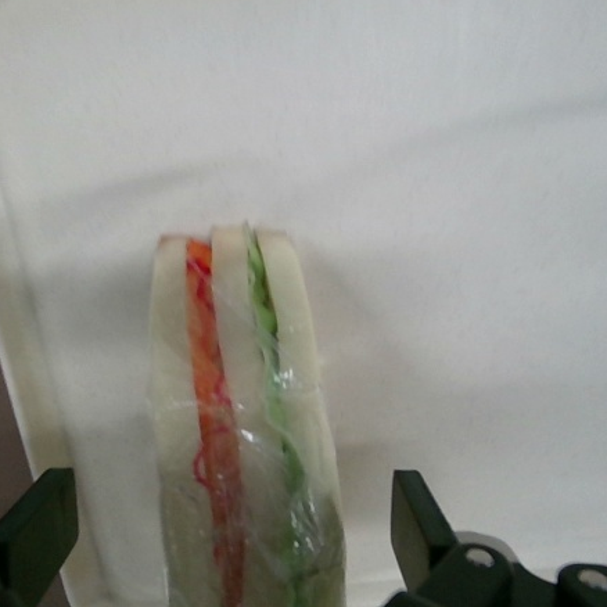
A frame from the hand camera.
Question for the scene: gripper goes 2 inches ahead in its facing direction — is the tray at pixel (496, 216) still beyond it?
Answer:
no
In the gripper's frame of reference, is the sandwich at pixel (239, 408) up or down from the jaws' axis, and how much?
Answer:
up by 1.1 inches
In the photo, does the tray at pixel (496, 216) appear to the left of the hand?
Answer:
no
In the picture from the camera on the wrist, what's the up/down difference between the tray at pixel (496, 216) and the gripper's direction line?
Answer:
up by 3.1 inches
